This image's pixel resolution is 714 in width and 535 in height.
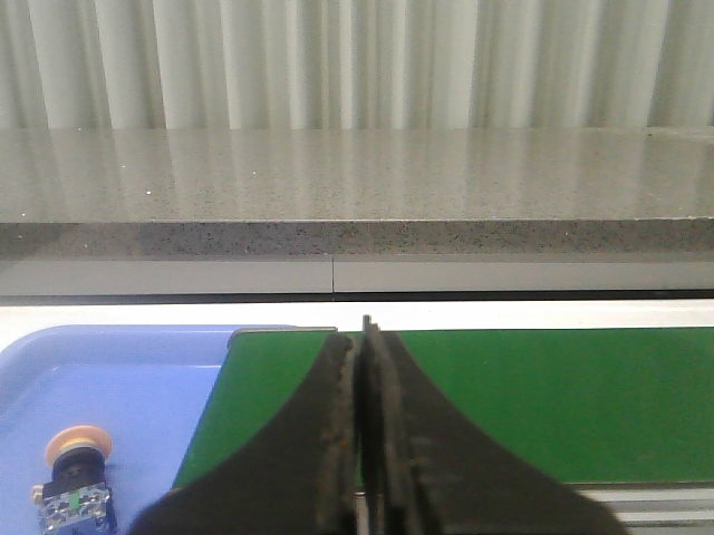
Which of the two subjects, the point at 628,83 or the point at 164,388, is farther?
the point at 628,83

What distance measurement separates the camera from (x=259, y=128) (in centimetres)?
105.7

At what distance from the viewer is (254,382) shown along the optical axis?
0.348 metres

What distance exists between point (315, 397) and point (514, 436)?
0.799ft

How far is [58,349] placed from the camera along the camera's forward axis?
477 millimetres

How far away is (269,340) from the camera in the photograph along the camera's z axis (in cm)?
39.0

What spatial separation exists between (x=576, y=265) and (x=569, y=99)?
57.4 cm

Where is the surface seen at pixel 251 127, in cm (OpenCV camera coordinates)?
(-20.5, -22.3, 105.8)

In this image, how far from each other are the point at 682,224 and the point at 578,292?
0.402ft

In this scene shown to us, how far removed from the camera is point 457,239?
571 mm

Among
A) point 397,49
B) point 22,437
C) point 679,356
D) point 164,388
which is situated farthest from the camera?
point 397,49

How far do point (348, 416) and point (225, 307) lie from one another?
0.531 metres

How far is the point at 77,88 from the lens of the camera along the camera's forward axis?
1.053 m

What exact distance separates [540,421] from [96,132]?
1.039 metres

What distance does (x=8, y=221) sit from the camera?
567 millimetres

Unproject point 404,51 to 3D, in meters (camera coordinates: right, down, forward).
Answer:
(0.086, -0.353, 1.013)

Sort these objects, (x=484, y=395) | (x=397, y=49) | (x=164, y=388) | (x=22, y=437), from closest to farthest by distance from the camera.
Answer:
(x=484, y=395) < (x=22, y=437) < (x=164, y=388) < (x=397, y=49)

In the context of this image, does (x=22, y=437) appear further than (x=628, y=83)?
No

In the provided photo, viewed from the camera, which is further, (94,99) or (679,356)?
(94,99)

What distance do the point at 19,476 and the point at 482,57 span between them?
94.9 centimetres

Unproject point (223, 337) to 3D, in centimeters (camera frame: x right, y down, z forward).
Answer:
(-11.6, 8.2, 47.5)

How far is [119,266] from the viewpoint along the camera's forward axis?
58.7 cm

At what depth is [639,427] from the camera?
0.305 m
